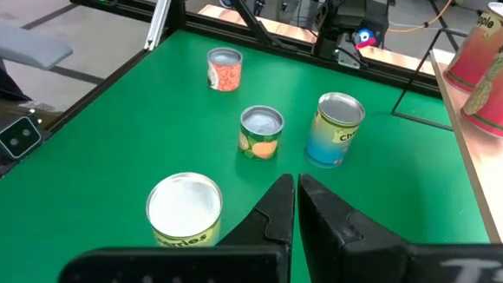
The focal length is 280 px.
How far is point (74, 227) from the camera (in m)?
0.324
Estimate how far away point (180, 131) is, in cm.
45.4
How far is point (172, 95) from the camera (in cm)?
51.0
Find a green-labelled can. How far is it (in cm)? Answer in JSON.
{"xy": [261, 117], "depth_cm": 42.7}
